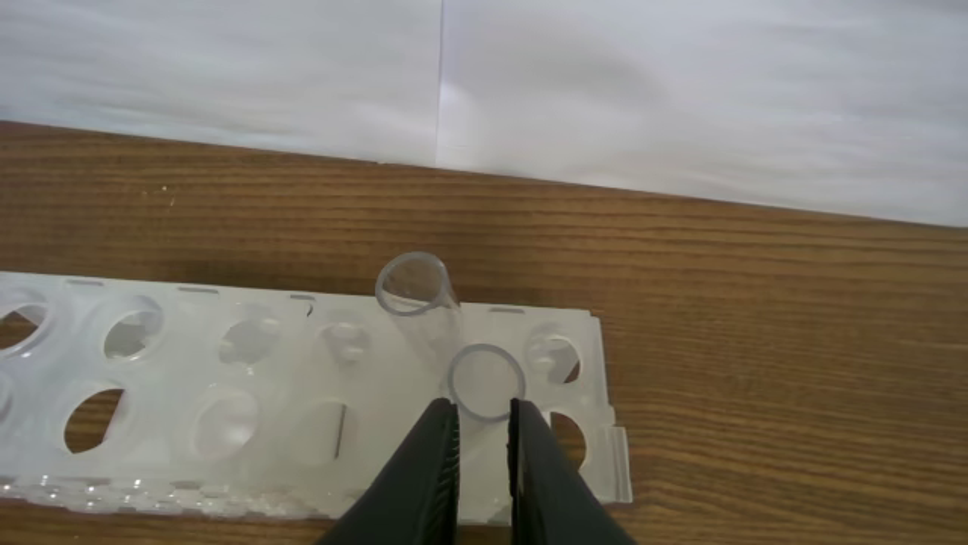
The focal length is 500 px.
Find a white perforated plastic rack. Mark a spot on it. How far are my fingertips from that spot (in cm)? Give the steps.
Where the fingertips would meet: pixel (483, 429), depth ~ 9.9 cm
White perforated plastic rack: pixel (280, 383), depth ~ 13.6 cm
Forward = object depth - fingertip depth = 13.6 - 9.9 = 3.7 cm
Right of the fingertips ~ -5.6 cm
Down from the fingertips ~ -0.1 cm
Straight-line distance = sqrt(forward**2 + right**2 + down**2) = sqrt(3.7**2 + (-5.6)**2 + (-0.1)**2) = 6.7 cm
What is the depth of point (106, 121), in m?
0.28
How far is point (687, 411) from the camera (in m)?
0.24
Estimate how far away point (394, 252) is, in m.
0.27
